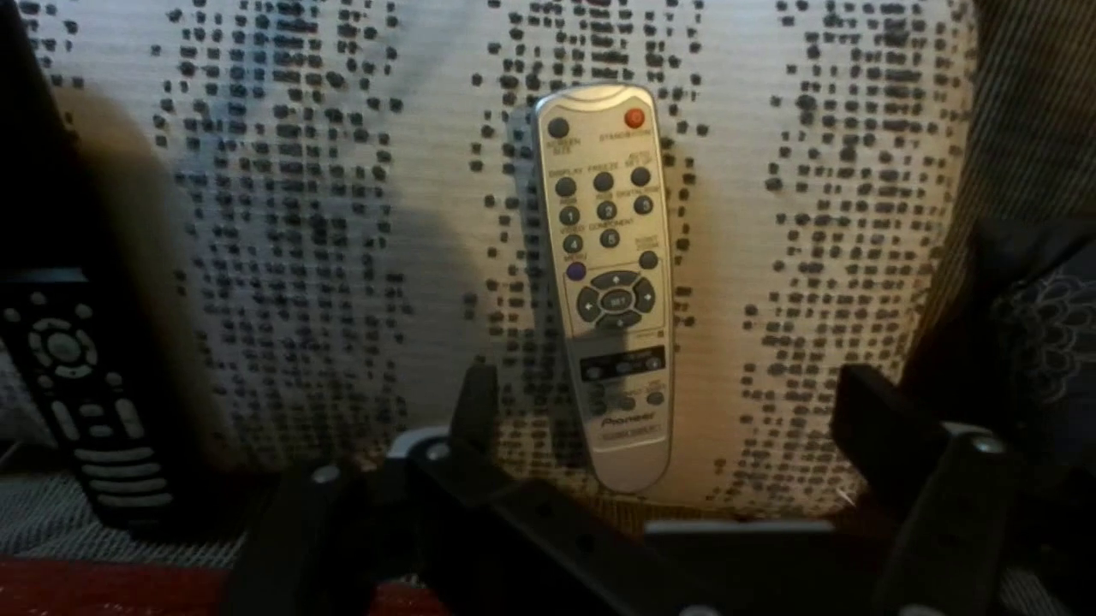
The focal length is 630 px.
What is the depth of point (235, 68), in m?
0.237
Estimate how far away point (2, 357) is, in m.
0.281
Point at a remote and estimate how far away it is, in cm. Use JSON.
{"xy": [603, 193], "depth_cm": 24.3}
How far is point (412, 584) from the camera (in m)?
0.282
